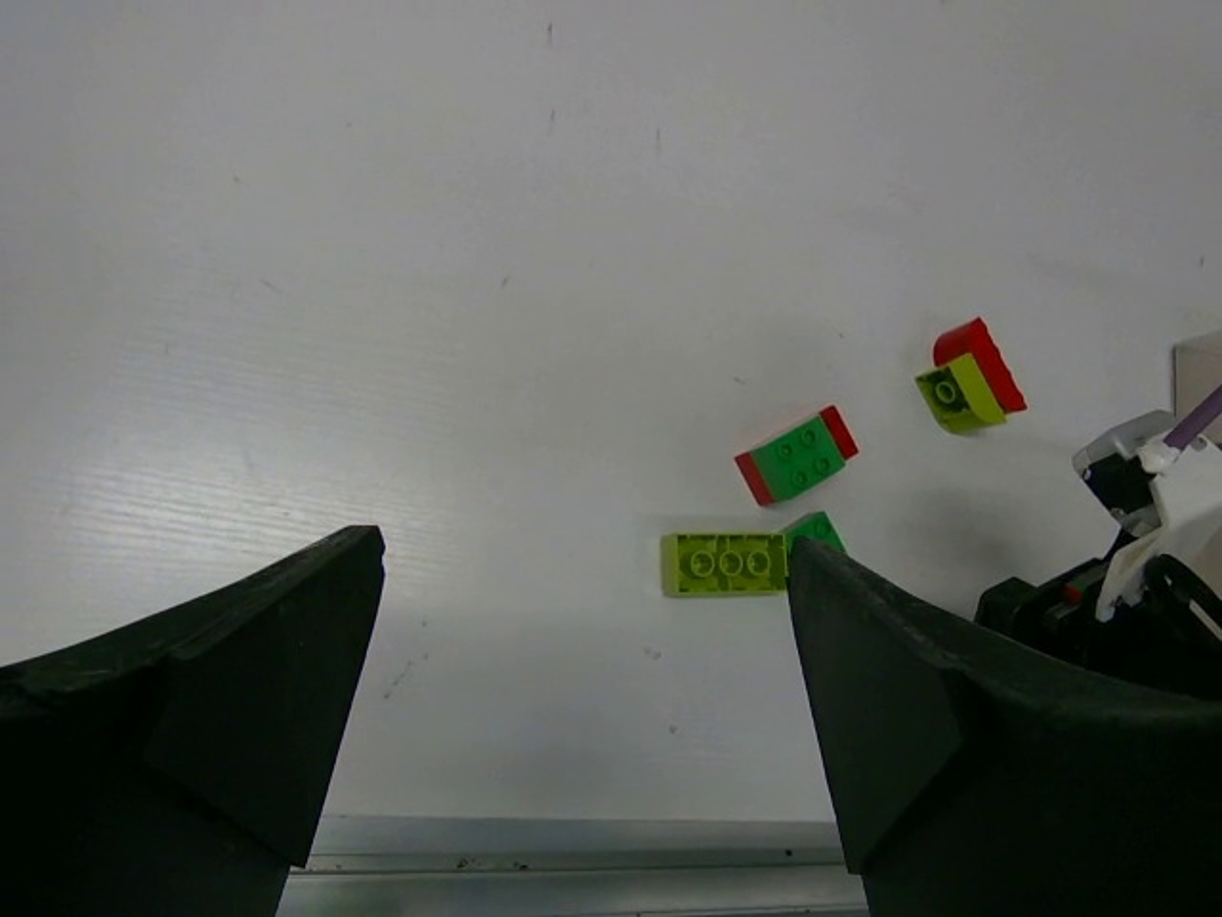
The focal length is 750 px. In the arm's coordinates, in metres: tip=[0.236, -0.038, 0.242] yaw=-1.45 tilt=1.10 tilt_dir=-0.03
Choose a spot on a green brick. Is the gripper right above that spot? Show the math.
Green brick: at (799, 459)
Going straight down, the gripper lands at: (461, 588)
Offset right in the picture ≈ 0.166 m
Offset up in the picture ≈ 0.068 m
Picture right, in the arm's axes = (cos(yaw), sin(yaw)) = (cos(-1.45), sin(-1.45)) = (0.121, -0.993)
Picture up, in the arm's axes = (-sin(yaw), cos(yaw)) = (0.993, 0.121)
Move = offset right * picture right + offset up * picture up = 0.166 * (0.121, -0.993) + 0.068 * (0.993, 0.121) = (0.088, -0.157) m
New position = tip + move = (0.236, -0.038) + (0.088, -0.157) = (0.324, -0.195) m
Distance to move = sqrt(0.088^2 + (-0.157)^2) = 0.180 m
Lined up (within 0.02 m)? 0.180 >= 0.02, so no
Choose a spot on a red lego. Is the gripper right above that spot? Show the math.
Red lego: at (969, 339)
Going straight down, the gripper lands at: (461, 588)
Offset right in the picture ≈ 0.289 m
Offset up in the picture ≈ 0.152 m
Picture right, in the arm's axes = (cos(yaw), sin(yaw)) = (cos(-1.45), sin(-1.45)) = (0.121, -0.993)
Picture up, in the arm's axes = (-sin(yaw), cos(yaw)) = (0.993, 0.121)
Move = offset right * picture right + offset up * picture up = 0.289 * (0.121, -0.993) + 0.152 * (0.993, 0.121) = (0.186, -0.269) m
New position = tip + move = (0.236, -0.038) + (0.186, -0.269) = (0.422, -0.307) m
Distance to move = sqrt(0.186^2 + (-0.269)^2) = 0.327 m
Lined up (within 0.02 m)? 0.327 >= 0.02, so no
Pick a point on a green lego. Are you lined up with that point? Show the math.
Green lego: at (711, 564)
Going straight down, the gripper lands at: (461, 588)
Offset right in the picture ≈ 0.124 m
Offset up in the picture ≈ 0.014 m
Picture right, in the arm's axes = (cos(yaw), sin(yaw)) = (cos(-1.45), sin(-1.45)) = (0.121, -0.993)
Picture up, in the arm's axes = (-sin(yaw), cos(yaw)) = (0.993, 0.121)
Move = offset right * picture right + offset up * picture up = 0.124 * (0.121, -0.993) + 0.014 * (0.993, 0.121) = (0.029, -0.121) m
New position = tip + move = (0.236, -0.038) + (0.029, -0.121) = (0.265, -0.159) m
Distance to move = sqrt(0.029^2 + (-0.121)^2) = 0.124 m
Lined up (within 0.02 m)? 0.124 >= 0.02, so no
